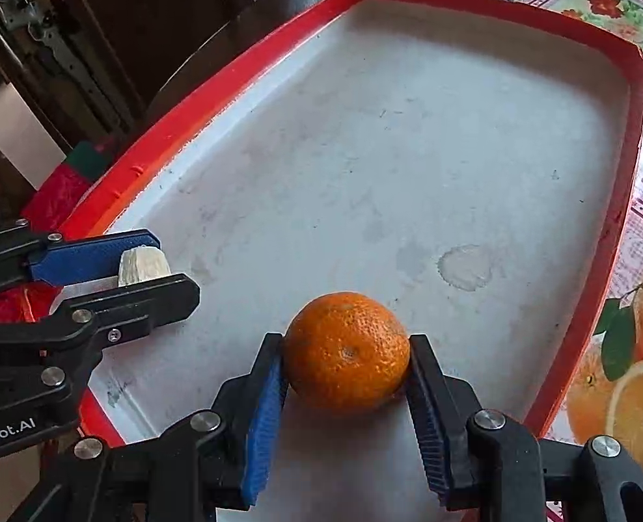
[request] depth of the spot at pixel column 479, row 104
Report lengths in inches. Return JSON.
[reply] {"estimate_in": 7.3}
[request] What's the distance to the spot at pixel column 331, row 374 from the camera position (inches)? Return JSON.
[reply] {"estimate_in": 4.0}
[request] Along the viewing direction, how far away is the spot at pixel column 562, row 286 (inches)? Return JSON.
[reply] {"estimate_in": 5.0}
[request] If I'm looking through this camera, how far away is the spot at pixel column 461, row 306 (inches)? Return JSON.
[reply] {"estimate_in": 5.3}
